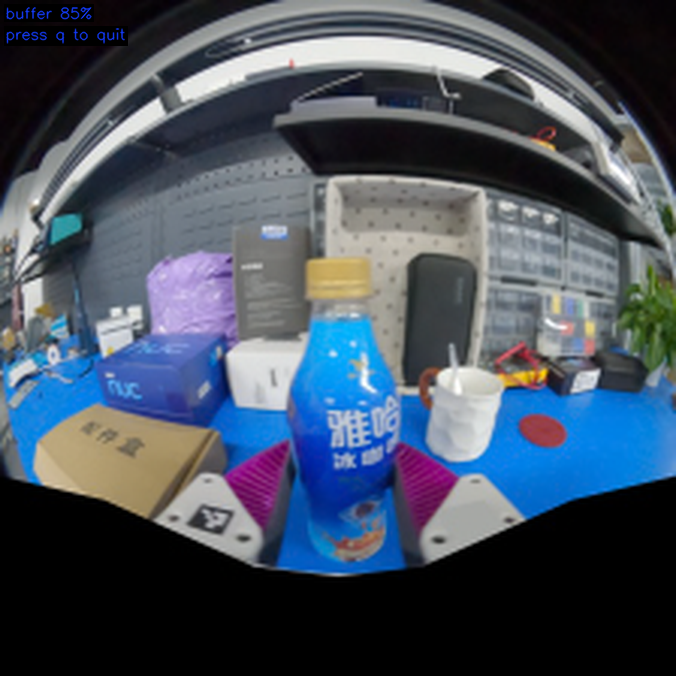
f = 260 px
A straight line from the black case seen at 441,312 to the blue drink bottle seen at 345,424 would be 32.6 cm long.
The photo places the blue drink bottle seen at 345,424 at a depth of 11.0 cm.
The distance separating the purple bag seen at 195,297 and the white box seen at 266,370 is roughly 21.1 cm.
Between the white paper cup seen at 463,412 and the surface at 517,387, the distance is 28.1 cm.
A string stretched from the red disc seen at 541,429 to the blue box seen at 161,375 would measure 53.8 cm.
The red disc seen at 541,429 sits 28.5 cm from the camera.
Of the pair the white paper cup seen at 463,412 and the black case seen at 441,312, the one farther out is the black case.
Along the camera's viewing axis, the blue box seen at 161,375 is 27.9 cm out.
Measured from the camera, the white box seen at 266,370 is 37.7 cm away.
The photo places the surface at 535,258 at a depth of 42.3 cm.
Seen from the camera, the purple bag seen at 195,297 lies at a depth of 43.5 cm.
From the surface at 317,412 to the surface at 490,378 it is 25.7 cm.
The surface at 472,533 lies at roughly 5.7 cm from the camera.
